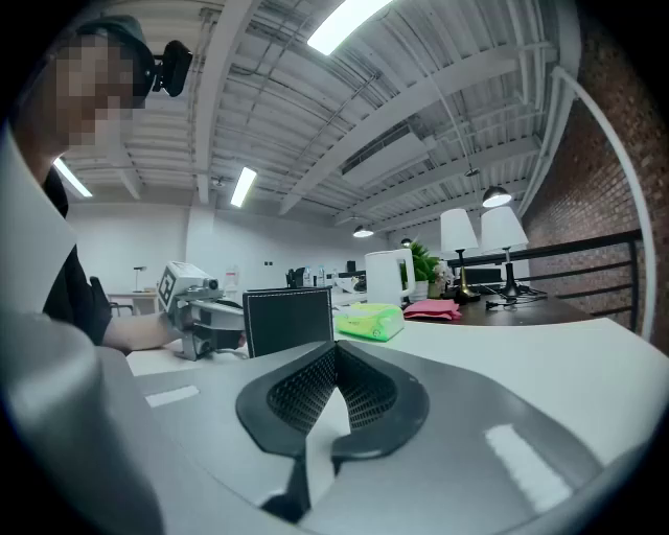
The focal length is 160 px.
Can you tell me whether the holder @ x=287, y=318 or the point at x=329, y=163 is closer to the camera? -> The holder @ x=287, y=318
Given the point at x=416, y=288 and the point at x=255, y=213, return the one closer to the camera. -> The point at x=416, y=288
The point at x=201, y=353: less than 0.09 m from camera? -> No
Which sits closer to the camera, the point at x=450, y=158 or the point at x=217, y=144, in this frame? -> The point at x=217, y=144
